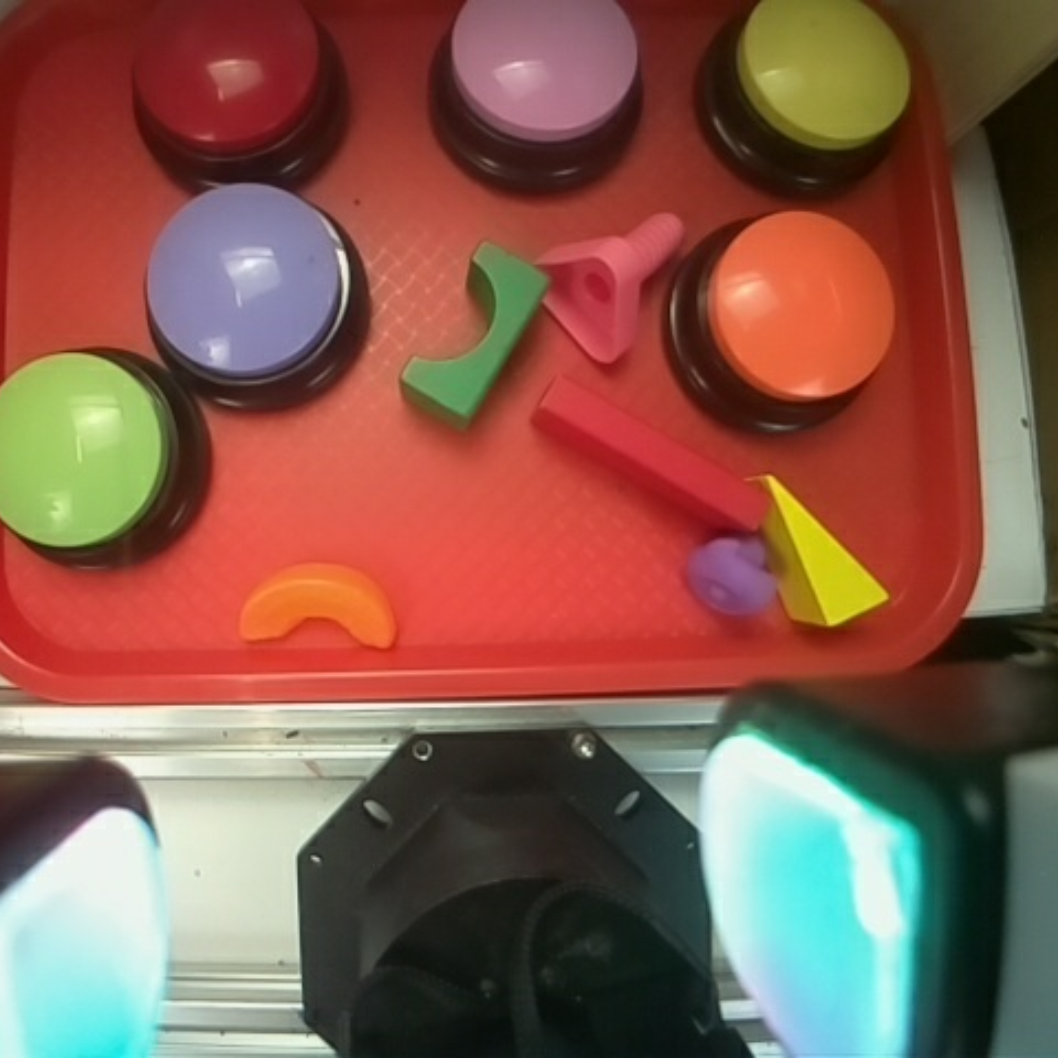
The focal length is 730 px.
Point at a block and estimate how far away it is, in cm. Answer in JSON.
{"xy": [576, 417], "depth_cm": 26.3}
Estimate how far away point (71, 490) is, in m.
0.256
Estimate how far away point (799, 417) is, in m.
0.278
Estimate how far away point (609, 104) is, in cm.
26.6
